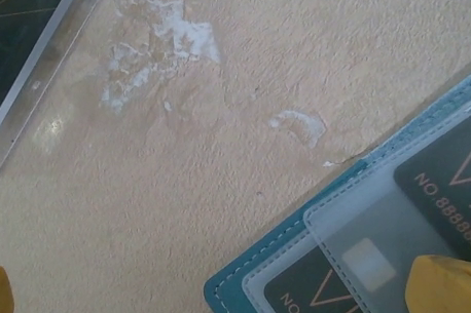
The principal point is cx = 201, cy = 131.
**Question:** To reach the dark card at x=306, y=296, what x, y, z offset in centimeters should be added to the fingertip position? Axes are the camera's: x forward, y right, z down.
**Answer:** 0.8, 2.6, 0.8

